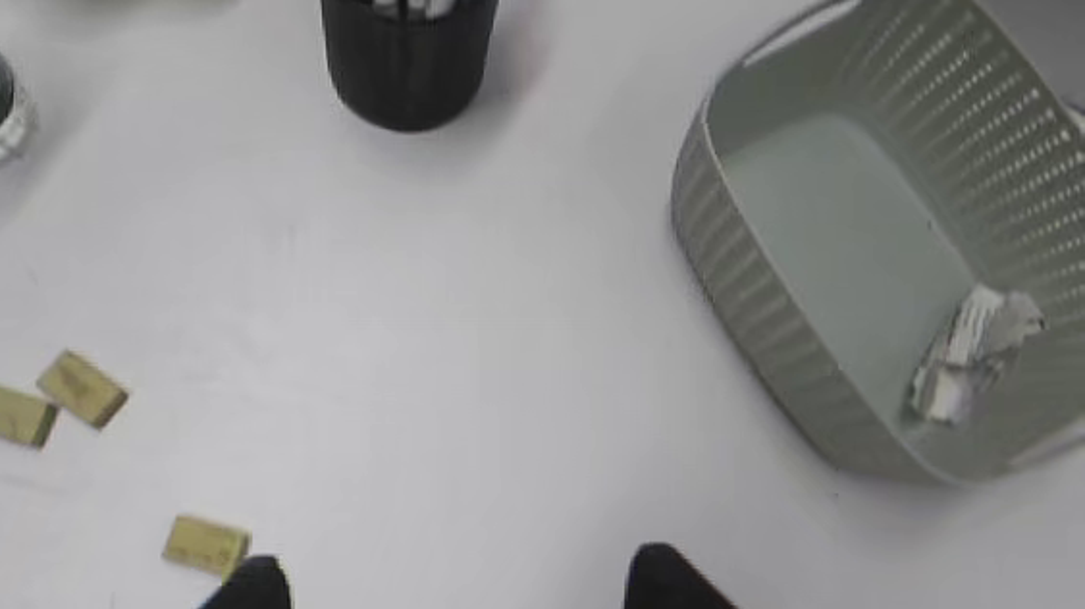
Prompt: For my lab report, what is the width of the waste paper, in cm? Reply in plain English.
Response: That'd be about 3.3 centimetres.

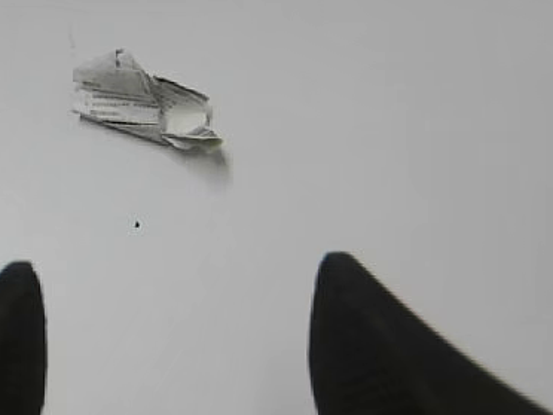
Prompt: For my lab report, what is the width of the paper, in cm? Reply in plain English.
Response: That'd be about 3.4 centimetres.

